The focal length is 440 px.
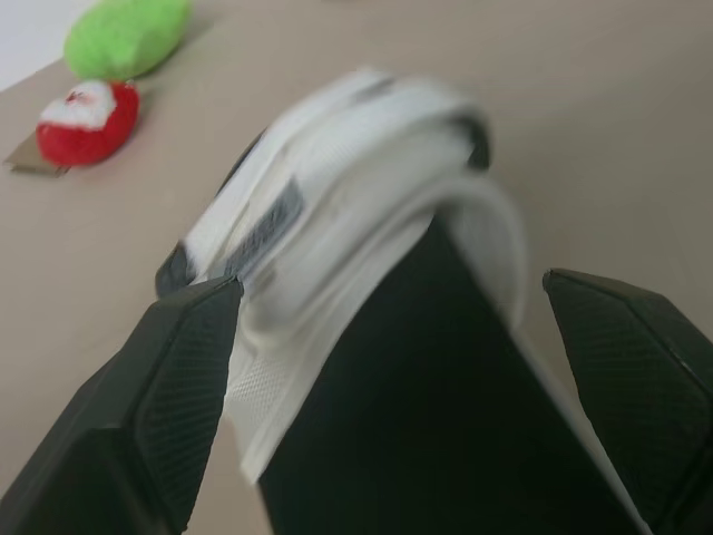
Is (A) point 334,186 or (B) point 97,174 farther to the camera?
(B) point 97,174

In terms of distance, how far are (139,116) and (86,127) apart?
0.244 ft

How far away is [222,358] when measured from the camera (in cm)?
8.8

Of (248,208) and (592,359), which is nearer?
(592,359)

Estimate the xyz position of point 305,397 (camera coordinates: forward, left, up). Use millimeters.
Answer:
(116, 14, -35)

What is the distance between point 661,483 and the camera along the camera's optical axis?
66mm

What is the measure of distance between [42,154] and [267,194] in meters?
0.315

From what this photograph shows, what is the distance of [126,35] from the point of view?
0.396m

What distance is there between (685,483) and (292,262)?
0.296 feet

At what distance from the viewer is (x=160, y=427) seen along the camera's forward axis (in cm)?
6.1

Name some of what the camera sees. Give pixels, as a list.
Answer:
- sandal (368,333)

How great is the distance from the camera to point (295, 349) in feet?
0.386

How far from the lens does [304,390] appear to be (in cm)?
11.7

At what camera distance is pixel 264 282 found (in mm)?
117

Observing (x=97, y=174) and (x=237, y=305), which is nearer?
(x=237, y=305)

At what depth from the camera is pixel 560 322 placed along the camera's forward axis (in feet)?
0.324

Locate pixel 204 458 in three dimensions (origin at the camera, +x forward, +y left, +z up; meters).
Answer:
(0.076, 0.027, -0.034)

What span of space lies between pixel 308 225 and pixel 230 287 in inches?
1.17
